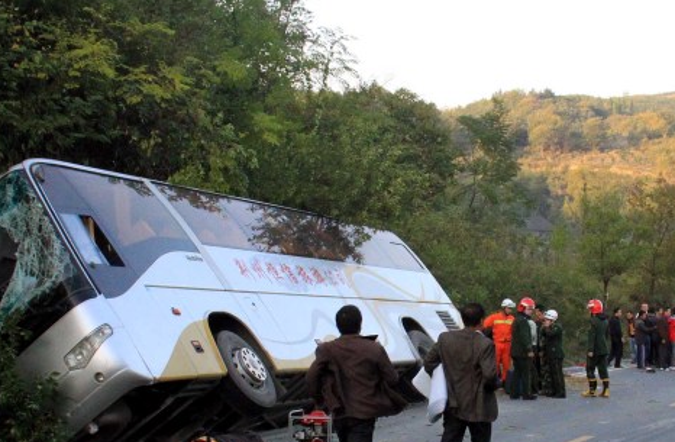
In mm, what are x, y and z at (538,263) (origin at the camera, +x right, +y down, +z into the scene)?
(7069, 1486, 38849)

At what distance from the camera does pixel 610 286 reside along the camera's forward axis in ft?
146

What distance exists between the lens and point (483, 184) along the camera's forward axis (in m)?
52.5

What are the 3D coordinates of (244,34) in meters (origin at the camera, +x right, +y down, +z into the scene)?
(-2.10, -4.19, 25.31)

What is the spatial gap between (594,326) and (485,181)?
32732 millimetres

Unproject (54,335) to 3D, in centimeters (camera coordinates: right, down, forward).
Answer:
(-264, 107, 1027)

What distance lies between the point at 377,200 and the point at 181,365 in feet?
36.4

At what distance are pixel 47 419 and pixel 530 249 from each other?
33.6m

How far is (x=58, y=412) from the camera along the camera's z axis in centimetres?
999

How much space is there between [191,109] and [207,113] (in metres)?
2.80

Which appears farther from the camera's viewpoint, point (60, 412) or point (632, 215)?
point (632, 215)

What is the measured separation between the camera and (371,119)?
34.4 m

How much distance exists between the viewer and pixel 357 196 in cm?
2101

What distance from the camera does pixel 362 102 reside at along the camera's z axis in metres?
36.9

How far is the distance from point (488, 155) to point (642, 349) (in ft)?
83.0

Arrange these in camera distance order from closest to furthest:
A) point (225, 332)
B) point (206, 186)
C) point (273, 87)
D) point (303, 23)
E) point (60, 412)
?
1. point (60, 412)
2. point (225, 332)
3. point (206, 186)
4. point (273, 87)
5. point (303, 23)

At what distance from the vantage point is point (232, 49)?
23713 millimetres

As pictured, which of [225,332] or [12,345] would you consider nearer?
[12,345]

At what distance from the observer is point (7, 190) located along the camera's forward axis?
11035 mm

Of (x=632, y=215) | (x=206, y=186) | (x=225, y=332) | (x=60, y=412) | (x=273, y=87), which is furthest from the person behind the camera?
(x=632, y=215)

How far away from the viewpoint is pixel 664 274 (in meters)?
44.7

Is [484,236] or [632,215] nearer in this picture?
[484,236]

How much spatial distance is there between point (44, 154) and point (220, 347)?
6.05 m
